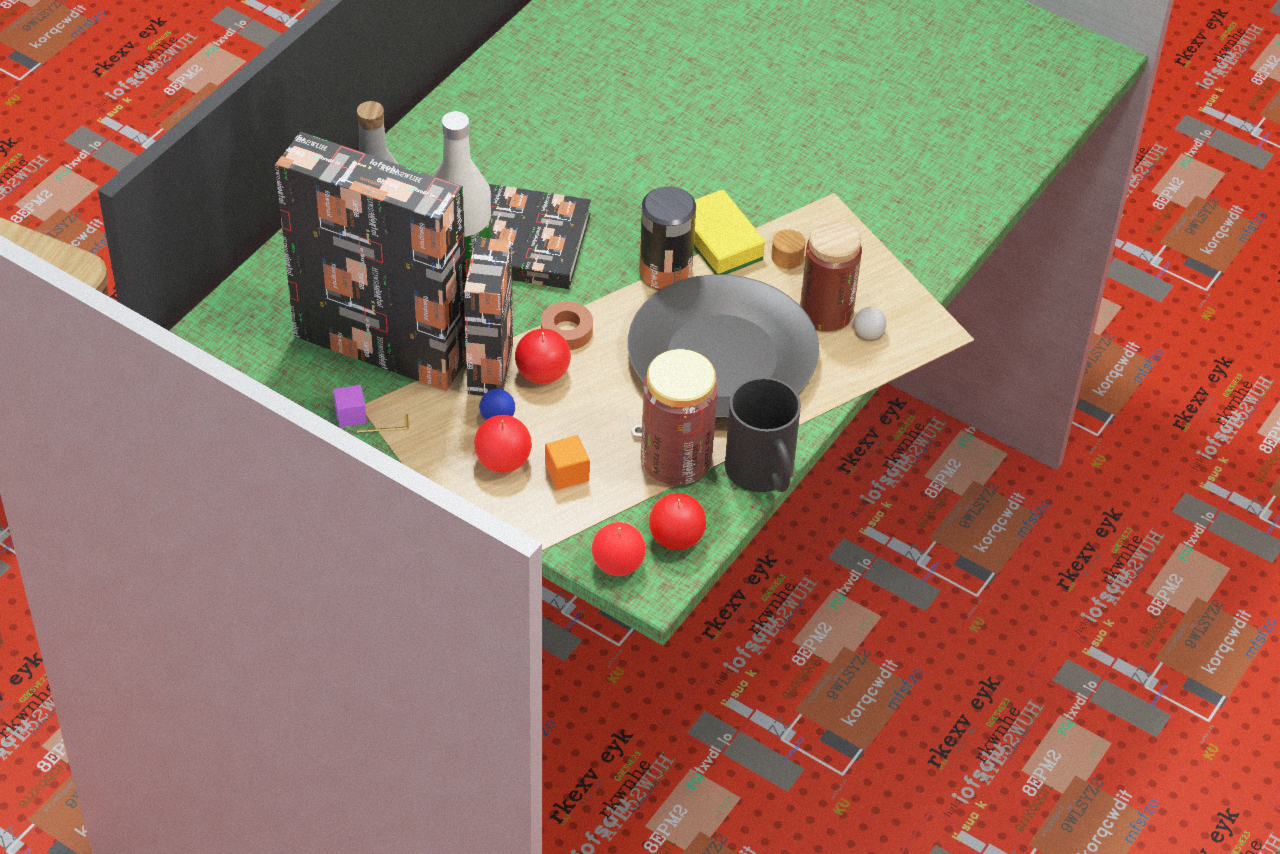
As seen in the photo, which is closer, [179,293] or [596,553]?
[596,553]

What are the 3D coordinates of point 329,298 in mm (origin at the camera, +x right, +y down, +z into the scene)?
(-365, -151, 3071)

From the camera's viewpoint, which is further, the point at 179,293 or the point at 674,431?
the point at 179,293

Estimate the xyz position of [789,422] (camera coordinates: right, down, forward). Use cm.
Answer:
(16.9, -0.5, 294.8)

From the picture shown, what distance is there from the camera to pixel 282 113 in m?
3.199

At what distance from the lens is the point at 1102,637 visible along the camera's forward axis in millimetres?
3991

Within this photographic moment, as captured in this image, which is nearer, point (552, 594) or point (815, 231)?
point (815, 231)

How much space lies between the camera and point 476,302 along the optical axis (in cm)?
297.9

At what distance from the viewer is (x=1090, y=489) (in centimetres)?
417.7

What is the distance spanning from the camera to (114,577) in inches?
117.92

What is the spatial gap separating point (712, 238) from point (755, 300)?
0.332 feet

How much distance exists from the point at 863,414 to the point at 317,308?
1.393m

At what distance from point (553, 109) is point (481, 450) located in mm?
624

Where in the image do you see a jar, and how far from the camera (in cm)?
(678, 417), 292.6 cm

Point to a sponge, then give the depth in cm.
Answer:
(725,235), 323.9 cm

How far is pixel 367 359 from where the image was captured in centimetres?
312.7

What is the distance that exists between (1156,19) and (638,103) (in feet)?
2.299

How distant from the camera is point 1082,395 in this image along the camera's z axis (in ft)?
14.124

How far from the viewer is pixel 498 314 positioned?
2.991 metres
